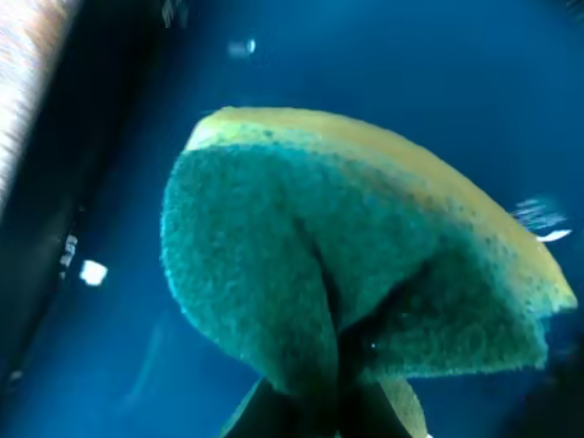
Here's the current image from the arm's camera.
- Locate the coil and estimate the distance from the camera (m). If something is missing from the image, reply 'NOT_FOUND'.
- NOT_FOUND
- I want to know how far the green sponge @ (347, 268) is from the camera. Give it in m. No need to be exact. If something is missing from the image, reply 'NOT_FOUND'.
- About 0.07 meters.
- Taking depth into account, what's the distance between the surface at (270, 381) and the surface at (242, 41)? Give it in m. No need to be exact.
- About 0.09 meters.
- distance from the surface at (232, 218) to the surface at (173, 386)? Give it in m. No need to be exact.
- About 0.11 meters.
